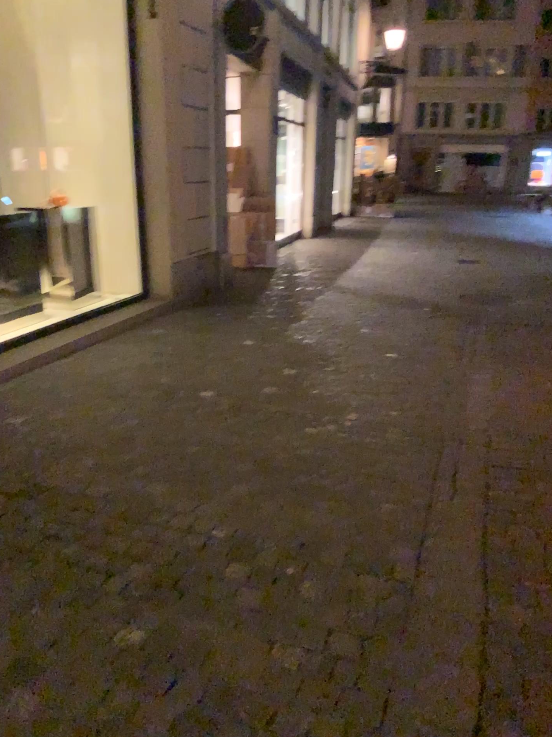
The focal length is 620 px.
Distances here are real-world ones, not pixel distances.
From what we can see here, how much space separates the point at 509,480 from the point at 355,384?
1.43 meters

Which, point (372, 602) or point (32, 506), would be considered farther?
point (32, 506)

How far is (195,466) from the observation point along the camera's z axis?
303 cm

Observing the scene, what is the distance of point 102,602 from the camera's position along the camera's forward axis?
2.06 meters

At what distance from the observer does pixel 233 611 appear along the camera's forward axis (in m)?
2.05

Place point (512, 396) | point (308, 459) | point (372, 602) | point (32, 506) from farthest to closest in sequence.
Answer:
point (512, 396) > point (308, 459) > point (32, 506) > point (372, 602)

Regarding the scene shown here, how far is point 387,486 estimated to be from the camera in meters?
2.91

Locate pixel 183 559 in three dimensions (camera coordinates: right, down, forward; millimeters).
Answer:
(-344, 709, 2305)

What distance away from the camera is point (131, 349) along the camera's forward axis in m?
4.77

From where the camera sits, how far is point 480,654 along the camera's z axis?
6.23 feet

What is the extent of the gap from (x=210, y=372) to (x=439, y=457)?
1780mm

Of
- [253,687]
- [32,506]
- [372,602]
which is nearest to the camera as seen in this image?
[253,687]

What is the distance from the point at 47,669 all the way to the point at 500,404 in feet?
10.3

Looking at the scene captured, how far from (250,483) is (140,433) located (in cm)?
79

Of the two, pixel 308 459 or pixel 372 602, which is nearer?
pixel 372 602

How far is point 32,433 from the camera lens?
10.7 feet

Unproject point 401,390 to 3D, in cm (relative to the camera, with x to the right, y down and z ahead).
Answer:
(85, 15, 415)

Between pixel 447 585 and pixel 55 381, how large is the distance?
2.83m

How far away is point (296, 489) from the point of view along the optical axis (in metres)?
2.85

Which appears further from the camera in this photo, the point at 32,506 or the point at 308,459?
the point at 308,459

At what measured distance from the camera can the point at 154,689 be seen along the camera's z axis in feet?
5.68

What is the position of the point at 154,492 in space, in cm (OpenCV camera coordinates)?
(-54, 55, 276)

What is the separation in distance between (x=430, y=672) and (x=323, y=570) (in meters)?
0.55
